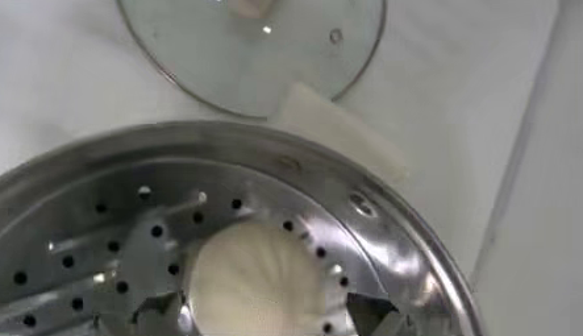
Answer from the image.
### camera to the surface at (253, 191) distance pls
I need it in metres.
The camera is 0.254 m from the surface at (253, 191).

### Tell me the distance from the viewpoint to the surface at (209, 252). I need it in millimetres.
Roughly 237 mm.

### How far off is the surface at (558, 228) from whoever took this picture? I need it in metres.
Roughly 0.444 m from the viewpoint.

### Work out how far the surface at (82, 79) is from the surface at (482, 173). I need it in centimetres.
Estimated: 43.1 cm.

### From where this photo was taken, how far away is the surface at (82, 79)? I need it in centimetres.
Roughly 36.4 cm from the viewpoint.

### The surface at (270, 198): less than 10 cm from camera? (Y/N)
N.

